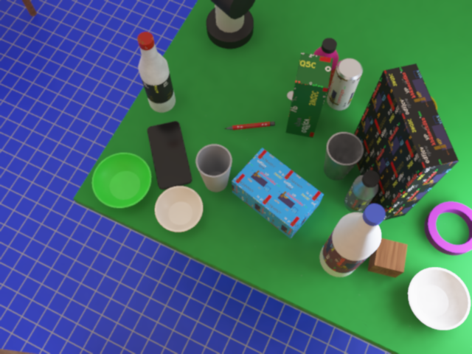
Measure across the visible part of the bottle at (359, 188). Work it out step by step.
Real size: about 4.4 cm
Edges: (352, 184), (372, 198)
Size in the image = sqrt((372 - 352)^2 + (198 - 184)^2) = 24 px
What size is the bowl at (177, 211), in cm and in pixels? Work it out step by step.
Real size: about 9.5 cm
Edges: (168, 229), (189, 188)
Size in the image = sqrt((189 - 168)^2 + (229 - 188)^2) = 46 px
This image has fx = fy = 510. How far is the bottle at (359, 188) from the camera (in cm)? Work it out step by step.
Distance = focal length * real size / size in the image = 510 * 4.4 / 24 = 93.5 cm
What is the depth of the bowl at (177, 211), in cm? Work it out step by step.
Distance = focal length * real size / size in the image = 510 * 9.5 / 46 = 105.3 cm
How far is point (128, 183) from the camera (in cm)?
109.6
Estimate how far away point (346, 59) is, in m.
1.05
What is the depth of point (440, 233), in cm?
105.6
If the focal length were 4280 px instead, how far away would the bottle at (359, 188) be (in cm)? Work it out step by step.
Distance = focal length * real size / size in the image = 4280 * 4.4 / 24 = 784.7 cm
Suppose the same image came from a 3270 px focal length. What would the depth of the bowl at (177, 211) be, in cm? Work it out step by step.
Distance = focal length * real size / size in the image = 3270 * 9.5 / 46 = 675.3 cm
